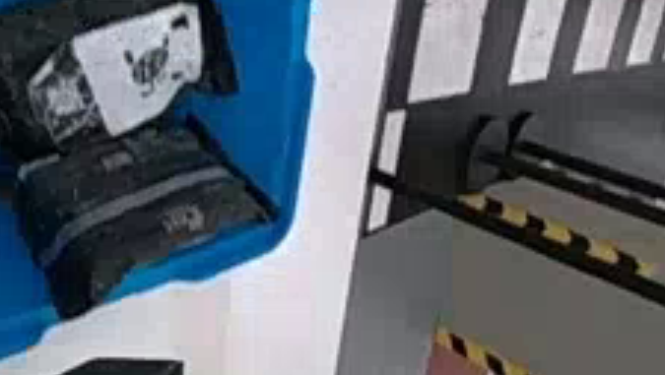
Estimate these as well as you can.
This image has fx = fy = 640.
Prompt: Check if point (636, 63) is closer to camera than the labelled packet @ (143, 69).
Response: no

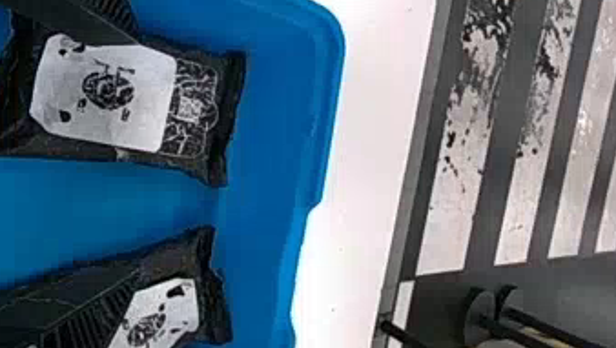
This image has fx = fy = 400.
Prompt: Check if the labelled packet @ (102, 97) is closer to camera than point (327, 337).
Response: yes

